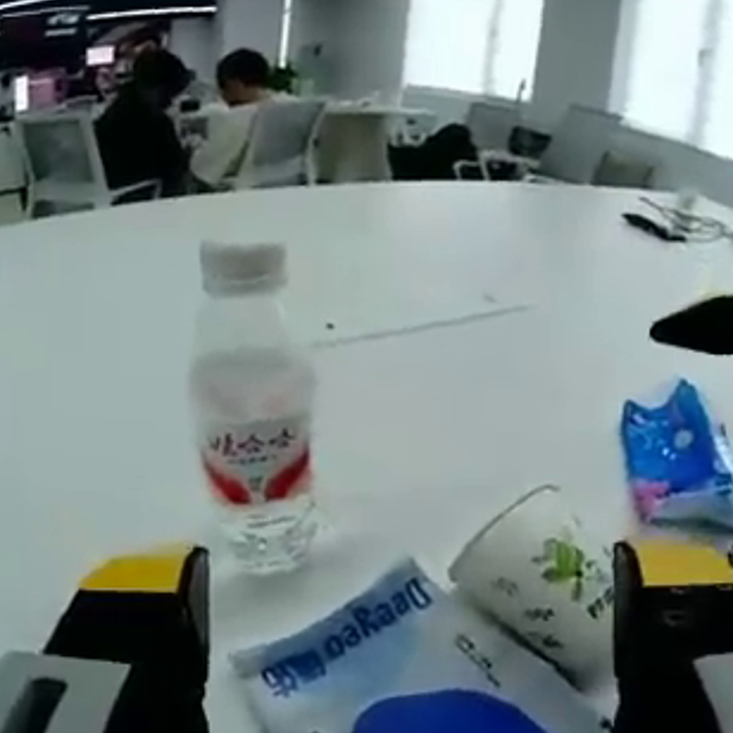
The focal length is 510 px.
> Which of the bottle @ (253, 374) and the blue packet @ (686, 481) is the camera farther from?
the blue packet
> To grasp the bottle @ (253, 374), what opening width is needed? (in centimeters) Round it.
5 centimeters
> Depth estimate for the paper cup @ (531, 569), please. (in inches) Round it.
8 inches
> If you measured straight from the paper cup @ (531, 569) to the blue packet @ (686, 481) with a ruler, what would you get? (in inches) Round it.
7 inches
